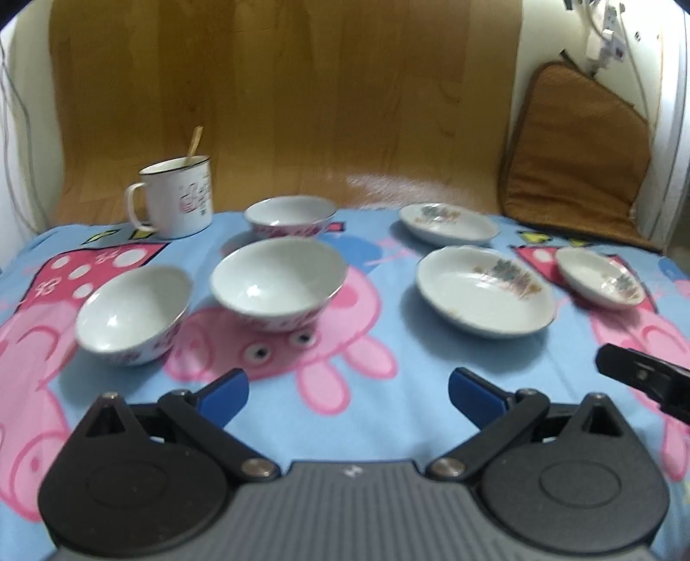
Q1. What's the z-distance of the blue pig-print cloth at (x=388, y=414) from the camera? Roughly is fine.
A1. Approximately 167 millimeters.

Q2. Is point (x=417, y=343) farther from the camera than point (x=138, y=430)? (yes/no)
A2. Yes.

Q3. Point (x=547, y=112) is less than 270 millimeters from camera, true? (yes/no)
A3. No.

